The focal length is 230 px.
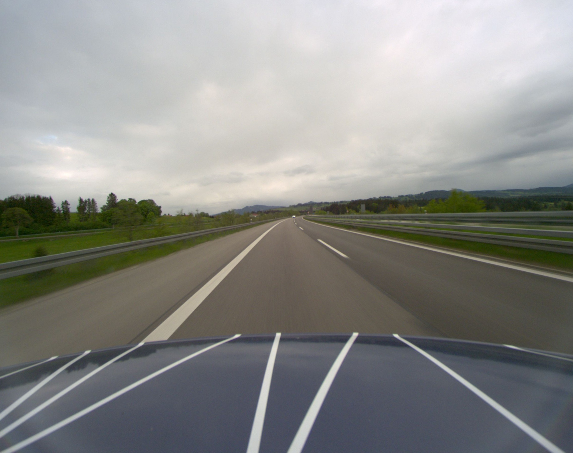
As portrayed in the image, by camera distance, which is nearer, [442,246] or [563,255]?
[563,255]

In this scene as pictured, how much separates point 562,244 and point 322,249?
7.22 meters

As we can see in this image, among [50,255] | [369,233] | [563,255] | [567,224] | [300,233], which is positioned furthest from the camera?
[50,255]

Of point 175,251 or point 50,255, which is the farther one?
point 50,255

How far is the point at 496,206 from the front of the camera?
116ft

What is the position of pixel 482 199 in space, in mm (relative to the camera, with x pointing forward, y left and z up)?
(42775, -35586, 5022)

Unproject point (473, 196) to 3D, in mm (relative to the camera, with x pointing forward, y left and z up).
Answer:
(42600, -33764, 5415)

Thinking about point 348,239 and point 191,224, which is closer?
point 348,239

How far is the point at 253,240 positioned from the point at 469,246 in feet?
37.0

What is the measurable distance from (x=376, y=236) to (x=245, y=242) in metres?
8.63

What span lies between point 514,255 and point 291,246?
7991 mm

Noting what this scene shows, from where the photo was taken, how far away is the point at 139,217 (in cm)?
2707

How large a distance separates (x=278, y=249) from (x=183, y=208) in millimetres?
21141

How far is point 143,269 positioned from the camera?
769 centimetres

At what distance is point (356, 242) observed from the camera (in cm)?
1277

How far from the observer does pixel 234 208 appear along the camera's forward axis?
53.6m

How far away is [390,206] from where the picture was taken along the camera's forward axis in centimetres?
7196

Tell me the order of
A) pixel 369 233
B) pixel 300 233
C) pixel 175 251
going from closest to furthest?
pixel 175 251, pixel 369 233, pixel 300 233

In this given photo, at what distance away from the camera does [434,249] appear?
9798 millimetres

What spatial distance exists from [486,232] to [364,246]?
455 cm

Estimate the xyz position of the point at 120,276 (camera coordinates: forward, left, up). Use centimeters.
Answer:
(691, 514, -153)

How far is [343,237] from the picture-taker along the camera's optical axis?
15.6 metres

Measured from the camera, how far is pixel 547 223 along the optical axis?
872 centimetres
